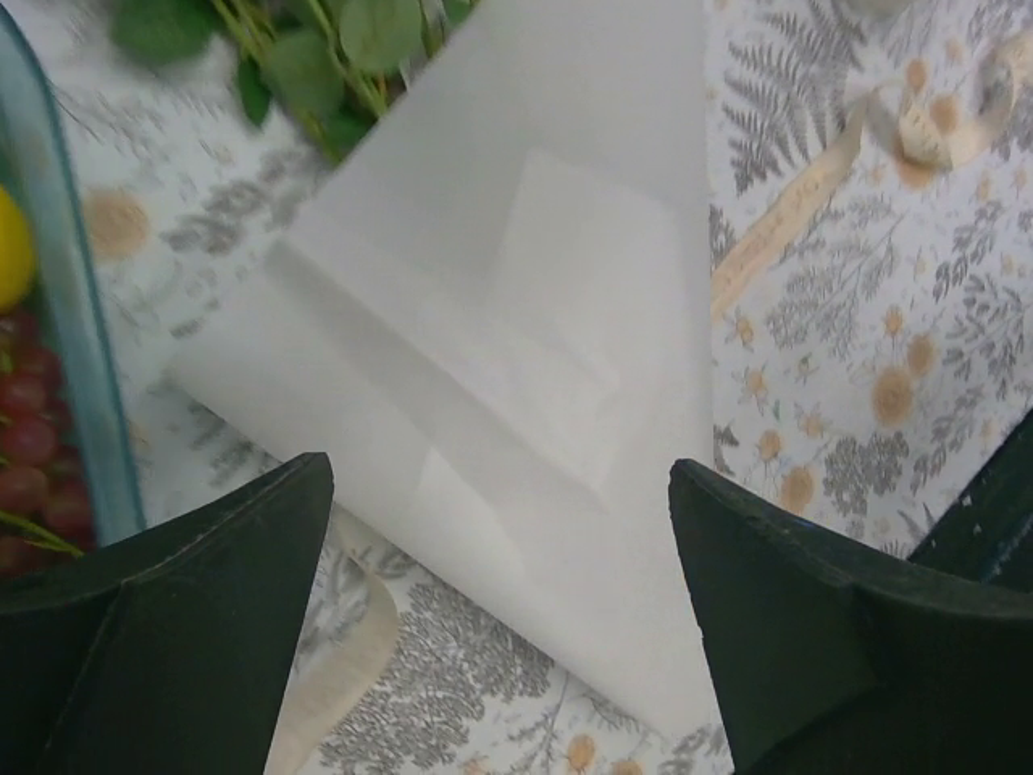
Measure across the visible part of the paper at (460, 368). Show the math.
Physical span ≈ 23.7 cm
Edges: (173, 373), (709, 365)
Span in pixels = sqrt((709 - 173)^2 + (373 - 365)^2) = 536 px
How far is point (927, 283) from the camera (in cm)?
45.5
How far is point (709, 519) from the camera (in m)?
0.122
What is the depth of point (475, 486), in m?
0.267
